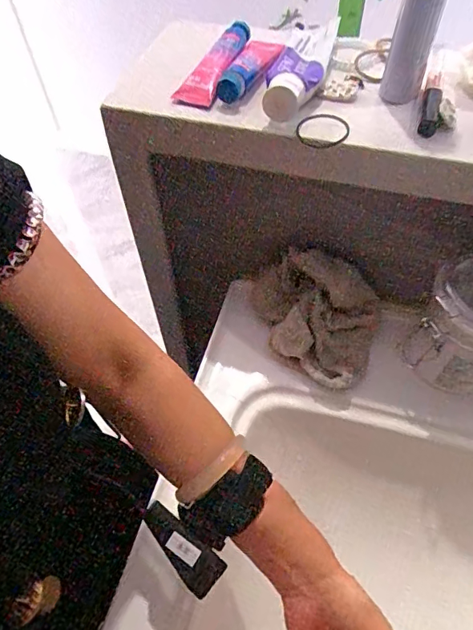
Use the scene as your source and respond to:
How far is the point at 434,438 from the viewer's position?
0.460 meters

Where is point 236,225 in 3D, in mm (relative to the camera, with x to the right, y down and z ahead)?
(0, -95, 489)

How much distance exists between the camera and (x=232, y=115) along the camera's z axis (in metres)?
0.397

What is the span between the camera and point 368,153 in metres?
0.373

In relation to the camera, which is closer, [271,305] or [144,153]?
[144,153]

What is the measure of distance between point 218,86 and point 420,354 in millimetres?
309

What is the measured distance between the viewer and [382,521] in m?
0.506

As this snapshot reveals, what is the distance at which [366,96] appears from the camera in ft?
1.361

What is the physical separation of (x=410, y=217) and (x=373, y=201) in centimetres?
3.6

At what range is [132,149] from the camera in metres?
0.458

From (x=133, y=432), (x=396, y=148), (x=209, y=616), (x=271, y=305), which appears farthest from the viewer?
(x=271, y=305)

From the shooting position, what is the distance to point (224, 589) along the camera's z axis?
1.388 ft

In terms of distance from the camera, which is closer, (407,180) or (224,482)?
(224,482)

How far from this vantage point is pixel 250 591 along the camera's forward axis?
17.66 inches

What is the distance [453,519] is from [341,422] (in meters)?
0.155

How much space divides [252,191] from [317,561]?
1.034 feet

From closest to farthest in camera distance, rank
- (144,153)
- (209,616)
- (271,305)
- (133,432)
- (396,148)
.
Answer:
(133,432), (396,148), (209,616), (144,153), (271,305)

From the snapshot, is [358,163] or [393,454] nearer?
[358,163]

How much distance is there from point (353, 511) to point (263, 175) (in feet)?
1.231

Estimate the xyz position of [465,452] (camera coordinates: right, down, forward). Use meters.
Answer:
(0.228, 0.137, 0.458)

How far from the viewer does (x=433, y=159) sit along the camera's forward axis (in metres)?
0.363

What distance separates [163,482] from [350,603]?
15.4 cm

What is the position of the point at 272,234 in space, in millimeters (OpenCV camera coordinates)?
(37, -84, 479)
